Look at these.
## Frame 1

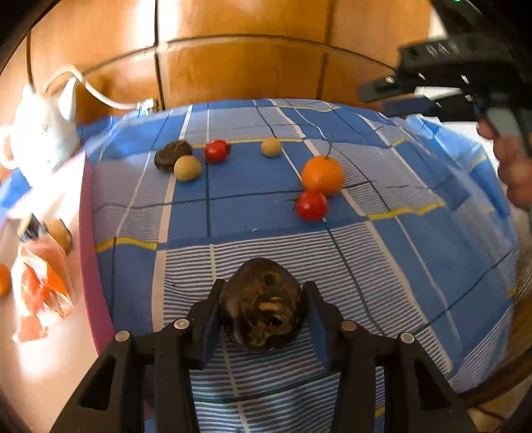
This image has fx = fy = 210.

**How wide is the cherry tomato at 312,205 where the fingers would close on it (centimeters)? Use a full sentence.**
The cherry tomato at 312,205 is approximately 2.7 cm in width.

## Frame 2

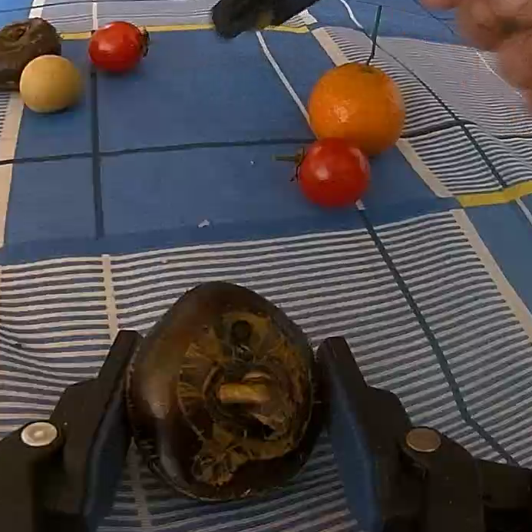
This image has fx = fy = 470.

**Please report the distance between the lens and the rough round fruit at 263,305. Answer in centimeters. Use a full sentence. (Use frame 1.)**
The distance from the camera to the rough round fruit at 263,305 is 8.9 cm.

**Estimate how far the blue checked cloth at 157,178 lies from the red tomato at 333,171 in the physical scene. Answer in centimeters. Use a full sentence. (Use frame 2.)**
The red tomato at 333,171 and the blue checked cloth at 157,178 sit about 6.4 cm from each other.

